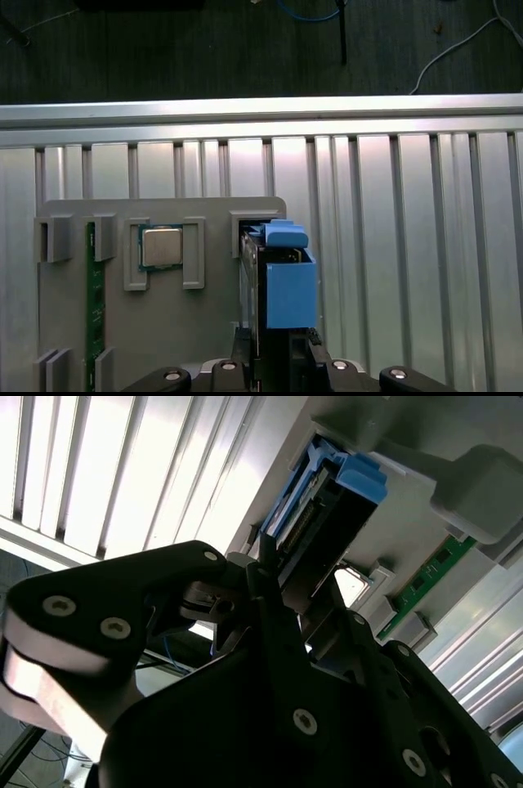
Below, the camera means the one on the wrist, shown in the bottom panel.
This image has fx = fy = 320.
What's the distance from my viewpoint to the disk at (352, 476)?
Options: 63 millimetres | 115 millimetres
115 millimetres
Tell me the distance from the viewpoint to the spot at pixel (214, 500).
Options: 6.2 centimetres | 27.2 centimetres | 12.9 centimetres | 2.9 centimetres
27.2 centimetres
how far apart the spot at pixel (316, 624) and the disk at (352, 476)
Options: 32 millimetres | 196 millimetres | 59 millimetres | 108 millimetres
59 millimetres
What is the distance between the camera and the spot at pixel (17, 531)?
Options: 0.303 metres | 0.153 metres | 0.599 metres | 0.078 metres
0.303 metres
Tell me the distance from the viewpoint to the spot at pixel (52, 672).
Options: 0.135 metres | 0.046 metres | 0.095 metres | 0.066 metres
0.066 metres
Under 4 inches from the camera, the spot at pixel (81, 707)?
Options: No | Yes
Yes
